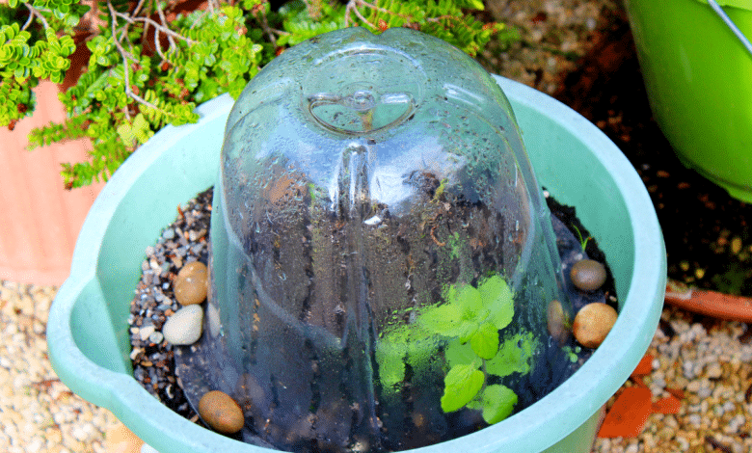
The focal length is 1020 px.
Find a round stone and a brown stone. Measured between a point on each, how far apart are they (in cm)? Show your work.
Round stone: pixel (221, 413), depth ≈ 65.2 cm
Brown stone: pixel (192, 283), depth ≈ 71.7 cm
Offset across the image ≈ 8.4 cm
Depth offset = 71.7 - 65.2 = 6.5 cm
Total distance = √(offset across the image² + depth offset²) = √(8.4² + 6.5²) = 10.6 cm
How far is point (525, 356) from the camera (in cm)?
65.2
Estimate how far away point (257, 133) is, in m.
0.621
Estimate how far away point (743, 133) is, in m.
0.816
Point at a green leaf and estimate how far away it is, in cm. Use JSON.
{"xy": [497, 300], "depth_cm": 61.9}
